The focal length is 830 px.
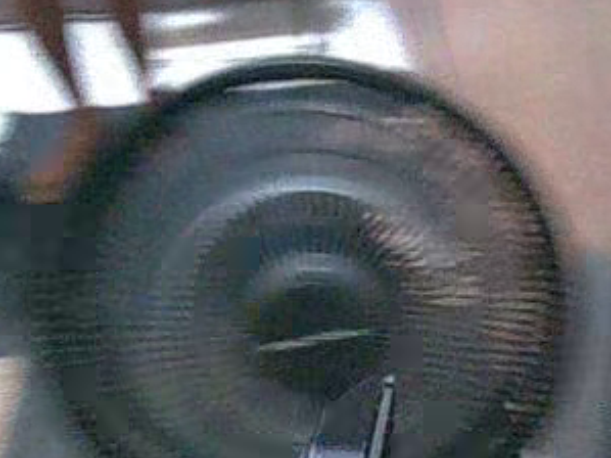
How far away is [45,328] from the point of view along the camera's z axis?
0.530 metres

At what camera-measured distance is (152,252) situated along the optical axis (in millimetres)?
519

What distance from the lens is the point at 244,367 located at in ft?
1.761

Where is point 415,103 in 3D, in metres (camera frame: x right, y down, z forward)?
(0.063, -0.071, 0.474)

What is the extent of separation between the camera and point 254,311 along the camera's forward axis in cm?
52.5

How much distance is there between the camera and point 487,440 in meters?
0.516

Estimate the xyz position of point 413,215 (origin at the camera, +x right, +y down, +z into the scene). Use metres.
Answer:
(0.066, -0.008, 0.497)

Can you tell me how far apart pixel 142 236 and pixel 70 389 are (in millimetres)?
111

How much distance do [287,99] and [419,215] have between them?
0.103 meters

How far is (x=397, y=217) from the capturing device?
0.499 metres

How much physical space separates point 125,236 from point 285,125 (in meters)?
0.117

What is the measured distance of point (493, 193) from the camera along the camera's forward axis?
1.577ft

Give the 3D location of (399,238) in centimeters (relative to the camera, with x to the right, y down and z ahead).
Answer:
(5.7, 0.6, 50.1)

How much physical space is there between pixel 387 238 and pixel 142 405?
0.193 m

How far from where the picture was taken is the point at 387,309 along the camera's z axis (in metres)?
0.513

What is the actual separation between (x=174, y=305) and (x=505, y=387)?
0.214 meters

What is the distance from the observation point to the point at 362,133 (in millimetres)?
490
